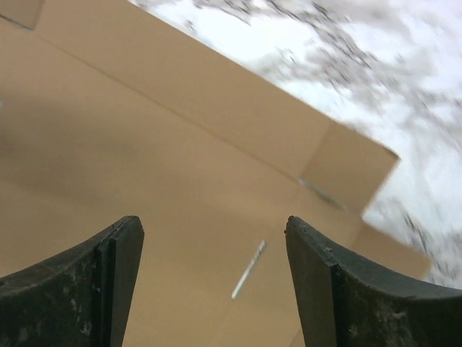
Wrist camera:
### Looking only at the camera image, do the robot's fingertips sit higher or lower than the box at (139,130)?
Lower.

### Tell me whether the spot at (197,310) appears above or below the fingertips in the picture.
Below.

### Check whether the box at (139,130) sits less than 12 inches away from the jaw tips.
Yes.

